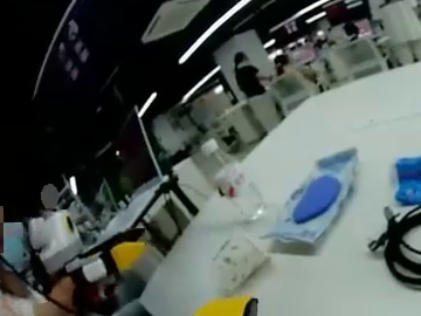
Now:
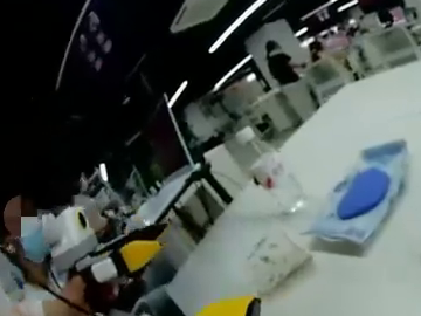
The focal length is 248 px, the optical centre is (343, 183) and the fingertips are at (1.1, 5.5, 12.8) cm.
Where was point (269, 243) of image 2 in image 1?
[231, 246]
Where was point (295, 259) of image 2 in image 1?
[255, 260]
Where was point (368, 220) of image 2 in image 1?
[320, 222]
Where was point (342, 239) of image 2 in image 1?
[295, 240]
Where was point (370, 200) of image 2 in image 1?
[321, 205]
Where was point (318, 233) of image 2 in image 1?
[276, 236]
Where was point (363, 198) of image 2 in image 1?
[315, 203]
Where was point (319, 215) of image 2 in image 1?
[277, 221]
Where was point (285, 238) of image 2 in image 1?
[247, 241]
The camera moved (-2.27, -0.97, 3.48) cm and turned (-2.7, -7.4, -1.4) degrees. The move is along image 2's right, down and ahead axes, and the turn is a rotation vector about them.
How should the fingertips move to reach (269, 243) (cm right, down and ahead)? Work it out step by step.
Same point in image 1: (231, 246)
Lens distortion: too large to triangulate
Depth ≈ 30.8 cm
Right of the camera ≈ -9.8 cm
Down from the camera ≈ 7.9 cm
From the fingertips = (right, down, depth) - fingertips = (-9.8, 7.9, 30.8) - (1.1, 5.5, 12.8) = (-10.9, 2.4, 18.0) cm
Between the fingers? no
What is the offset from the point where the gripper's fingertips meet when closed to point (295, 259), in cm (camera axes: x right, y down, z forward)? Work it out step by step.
Same point in image 1: (255, 260)
Lens distortion: too large to triangulate
Depth ≈ 30.7 cm
Right of the camera ≈ -6.3 cm
Down from the camera ≈ 9.8 cm
From the fingertips = (right, down, depth) - fingertips = (-6.3, 9.8, 30.7) - (1.1, 5.5, 12.8) = (-7.4, 4.3, 17.9) cm
Between the fingers? no
